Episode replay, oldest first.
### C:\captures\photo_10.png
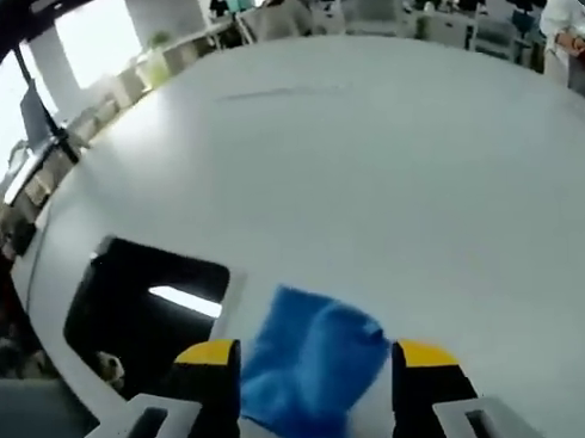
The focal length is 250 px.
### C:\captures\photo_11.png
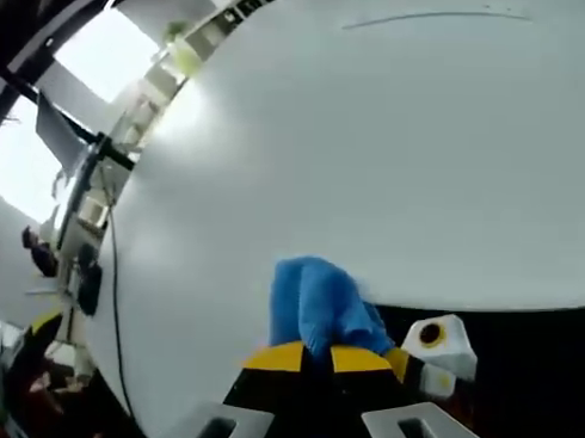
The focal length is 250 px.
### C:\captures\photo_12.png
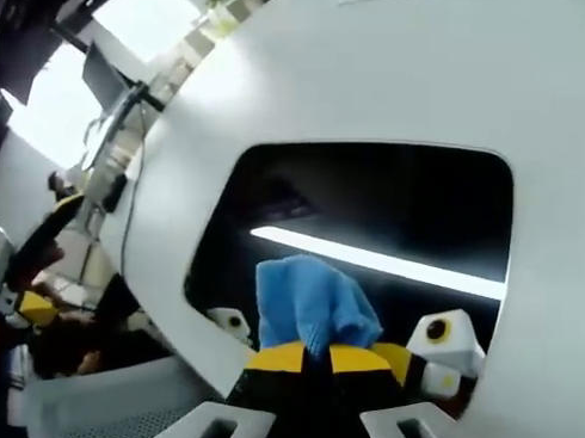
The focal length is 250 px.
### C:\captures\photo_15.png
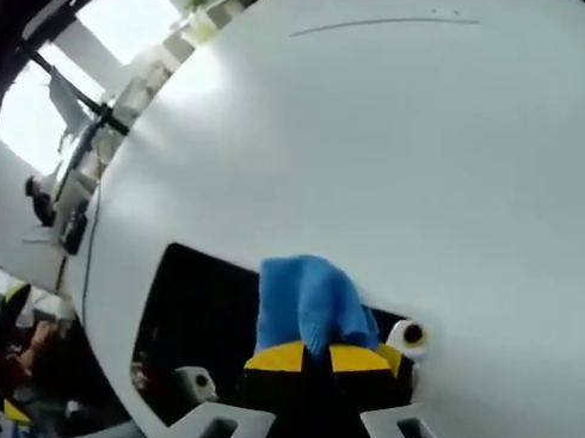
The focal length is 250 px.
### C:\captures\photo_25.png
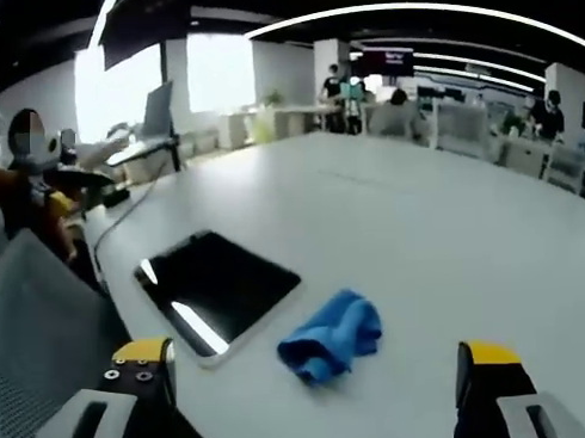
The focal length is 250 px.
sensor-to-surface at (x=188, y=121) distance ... 4268 mm.
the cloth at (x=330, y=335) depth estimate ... 193 mm.
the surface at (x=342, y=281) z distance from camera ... 304 mm.
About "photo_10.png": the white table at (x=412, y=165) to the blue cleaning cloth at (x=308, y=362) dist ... 234 mm.
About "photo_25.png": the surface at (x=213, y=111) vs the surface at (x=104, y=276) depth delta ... 4216 mm.
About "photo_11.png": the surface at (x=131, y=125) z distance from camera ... 3423 mm.
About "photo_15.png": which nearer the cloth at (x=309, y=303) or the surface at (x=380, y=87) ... The cloth at (x=309, y=303).
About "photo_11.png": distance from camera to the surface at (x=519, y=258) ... 93 mm.
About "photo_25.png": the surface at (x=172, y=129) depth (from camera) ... 971 mm.
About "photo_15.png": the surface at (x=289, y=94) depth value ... 253 mm.
